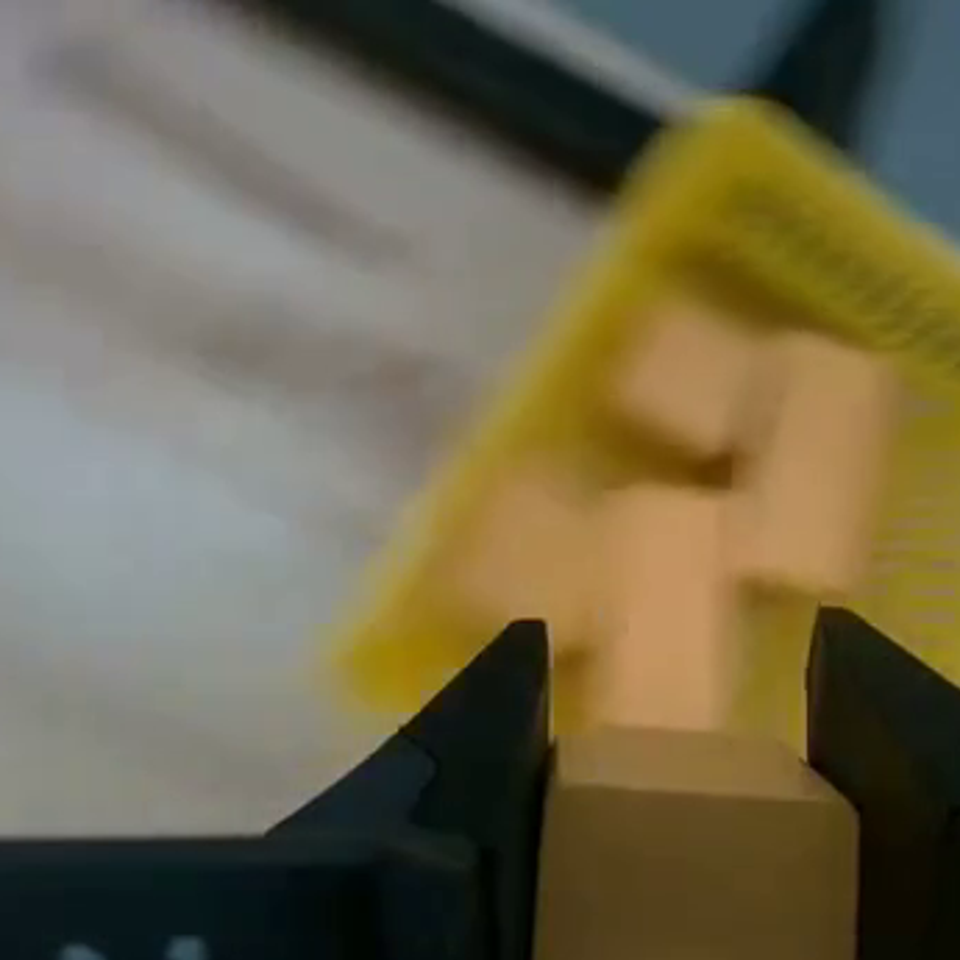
At its longest, the orange block at (816, 457) measures roughly 2.3 in.
From the look of it, the orange block at (816, 457) is 8.1 in from the camera.
